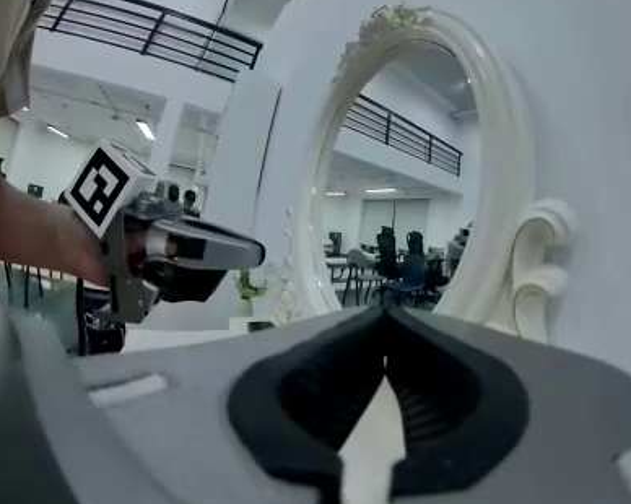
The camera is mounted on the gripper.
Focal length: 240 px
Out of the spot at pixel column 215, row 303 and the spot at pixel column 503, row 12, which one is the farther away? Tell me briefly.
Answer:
That would be the spot at pixel column 215, row 303.
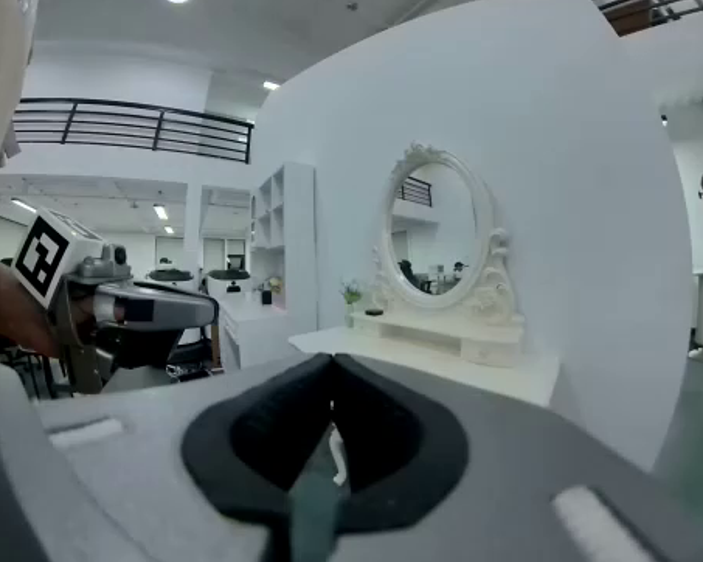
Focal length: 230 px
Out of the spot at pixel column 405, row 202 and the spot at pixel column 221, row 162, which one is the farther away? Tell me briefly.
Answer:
That would be the spot at pixel column 221, row 162.
